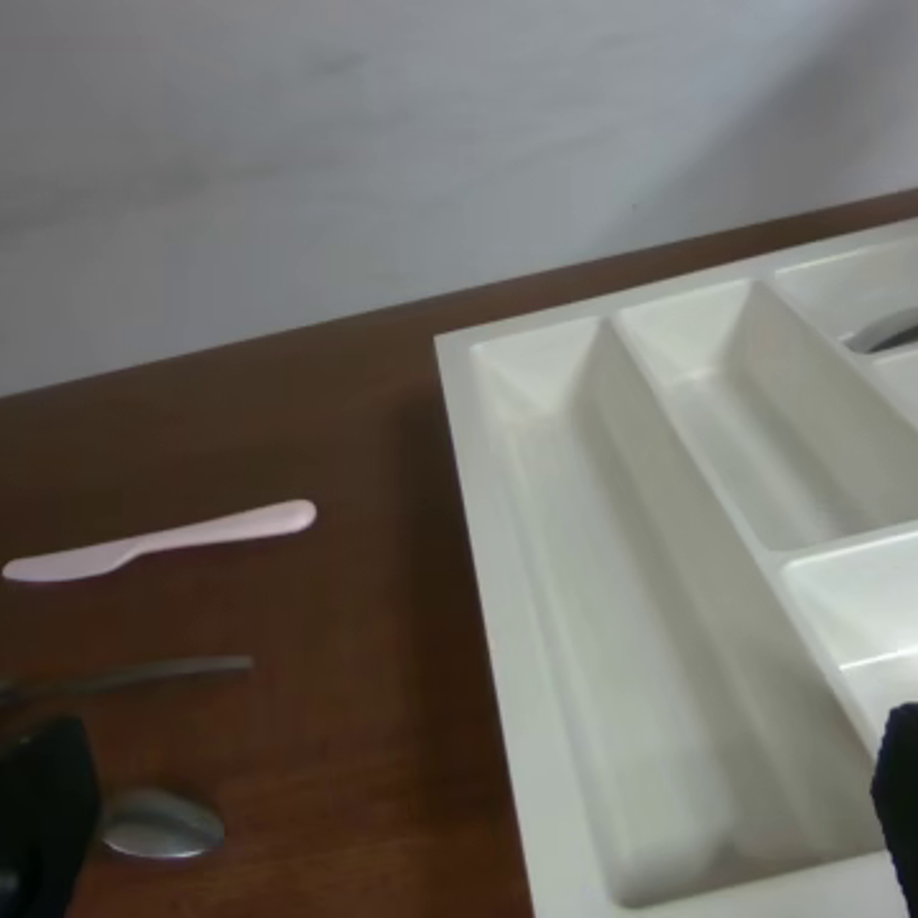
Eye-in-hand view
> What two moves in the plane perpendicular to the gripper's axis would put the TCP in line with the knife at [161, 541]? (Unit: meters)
0.170 m to the left, 0.152 m down
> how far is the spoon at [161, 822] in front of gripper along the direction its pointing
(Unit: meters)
about 0.127 m
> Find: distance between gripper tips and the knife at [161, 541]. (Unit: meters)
about 0.370 m
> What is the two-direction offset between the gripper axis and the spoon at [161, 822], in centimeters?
11.2 cm to the left, 16.2 cm down
